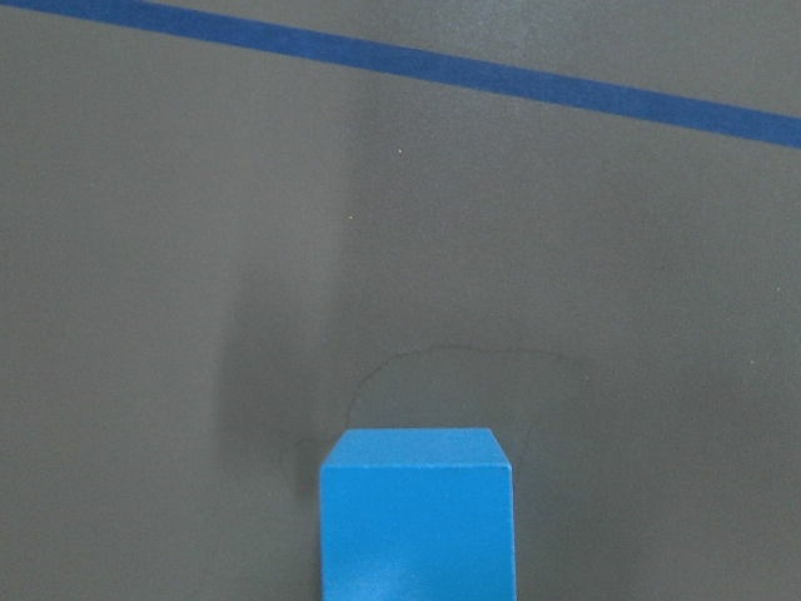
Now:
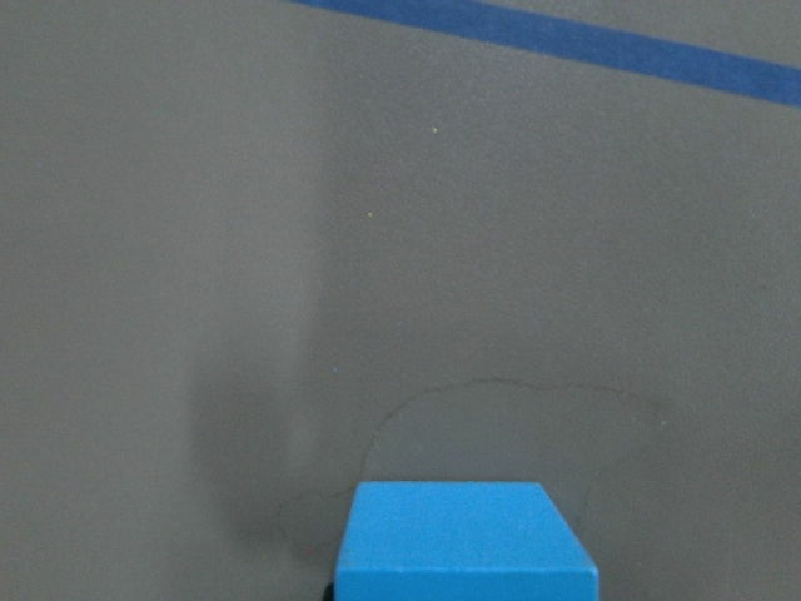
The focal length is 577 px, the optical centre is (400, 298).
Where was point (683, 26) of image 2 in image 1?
[592, 67]
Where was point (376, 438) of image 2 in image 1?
[358, 395]
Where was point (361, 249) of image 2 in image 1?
[344, 244]
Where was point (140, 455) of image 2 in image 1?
[171, 411]
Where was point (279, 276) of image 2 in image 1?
[280, 266]
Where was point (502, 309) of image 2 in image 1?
[456, 290]
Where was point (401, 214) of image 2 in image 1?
[375, 216]
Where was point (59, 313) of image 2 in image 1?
[106, 299]
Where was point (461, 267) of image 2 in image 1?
[423, 257]
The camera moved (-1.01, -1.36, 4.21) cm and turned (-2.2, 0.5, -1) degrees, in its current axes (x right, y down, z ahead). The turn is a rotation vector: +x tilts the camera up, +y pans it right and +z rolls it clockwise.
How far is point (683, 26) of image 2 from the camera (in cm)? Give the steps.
Same point in image 1: (592, 67)
Lens distortion: small
Corrected for the turn = (592, 67) rotated by (2.2, -0.5, 1) degrees = (594, 45)
Shift in x = 594 − 683 = -89 px
Pixels from centre = 594 − 400 = 194 px
Depth = (focal length × move right − pixels from centre × move ahead) ÷ shift = (577 × (-1.01) − 194 × 4.21) ÷ (-89) = (-582.77 − 816.74) ÷ (-89) = -1399.51 ÷ (-89) = 15.7 cm
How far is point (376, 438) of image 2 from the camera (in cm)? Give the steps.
Same point in image 1: (358, 395)
Lens distortion: small
Corrected for the turn = (358, 395) rotated by (2.2, -0.5, 1) degrees = (352, 372)
Shift in y = 372 − 438 = -66 px
Pixels from centre = 372 − 298 = 74 px
Depth = (focal length × move down − pixels from centre × move ahead) ÷ shift = (577 × (-1.36) − 74 × 4.21) ÷ (-66) = (-784.72 − 311.54) ÷ (-66) = -1096.26 ÷ (-66) = 16.6 cm
